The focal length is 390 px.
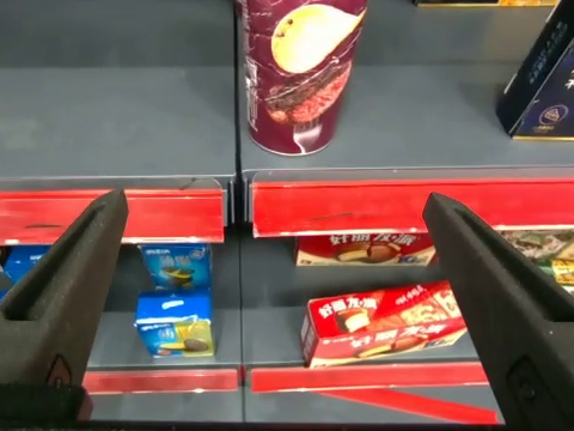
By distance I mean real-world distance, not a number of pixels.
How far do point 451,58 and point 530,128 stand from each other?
0.11m

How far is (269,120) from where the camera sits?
0.857ft

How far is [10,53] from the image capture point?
1.142 feet

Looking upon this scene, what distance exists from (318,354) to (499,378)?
467 mm

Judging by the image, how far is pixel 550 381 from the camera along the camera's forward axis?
7.7 cm

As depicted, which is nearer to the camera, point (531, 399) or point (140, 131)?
point (531, 399)

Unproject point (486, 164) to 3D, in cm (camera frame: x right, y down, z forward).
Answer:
(13.8, -3.5, 28.6)

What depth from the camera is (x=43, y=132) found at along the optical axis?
0.933ft

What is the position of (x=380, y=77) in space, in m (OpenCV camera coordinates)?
(0.080, -0.120, 0.348)

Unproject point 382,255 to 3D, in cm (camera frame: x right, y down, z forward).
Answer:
(15.5, 6.7, 66.4)

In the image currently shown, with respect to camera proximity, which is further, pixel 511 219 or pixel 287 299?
pixel 287 299

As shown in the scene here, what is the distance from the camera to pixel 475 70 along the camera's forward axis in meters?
0.36

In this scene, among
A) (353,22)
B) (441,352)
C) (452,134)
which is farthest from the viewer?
(441,352)

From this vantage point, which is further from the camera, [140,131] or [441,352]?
[441,352]

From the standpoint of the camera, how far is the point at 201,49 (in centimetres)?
36.9

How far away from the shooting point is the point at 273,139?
272 mm

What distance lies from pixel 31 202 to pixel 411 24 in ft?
1.27

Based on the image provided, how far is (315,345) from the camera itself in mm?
519

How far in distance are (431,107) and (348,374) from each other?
0.41m

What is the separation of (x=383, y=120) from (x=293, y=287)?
38.9 cm

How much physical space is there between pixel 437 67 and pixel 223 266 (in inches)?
17.25

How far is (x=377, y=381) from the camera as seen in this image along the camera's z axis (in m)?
0.59

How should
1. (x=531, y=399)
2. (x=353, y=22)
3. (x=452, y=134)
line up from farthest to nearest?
1. (x=452, y=134)
2. (x=353, y=22)
3. (x=531, y=399)
